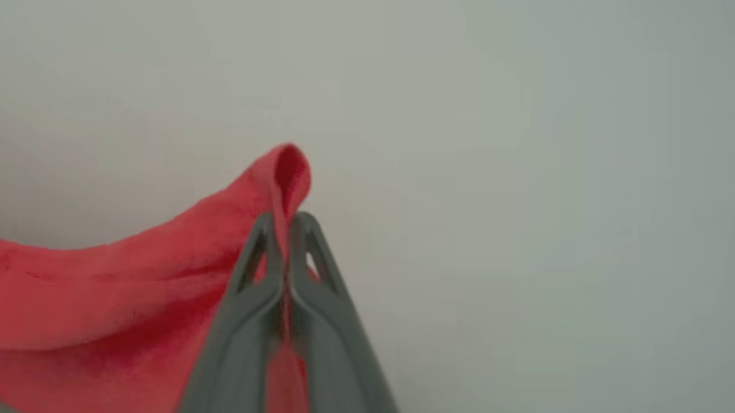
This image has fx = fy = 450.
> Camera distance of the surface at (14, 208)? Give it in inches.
About 10.8 inches
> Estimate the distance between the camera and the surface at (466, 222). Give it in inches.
About 9.7 inches
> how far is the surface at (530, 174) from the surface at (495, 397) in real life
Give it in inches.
About 6.2 inches
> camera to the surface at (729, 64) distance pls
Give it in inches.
About 8.0 inches
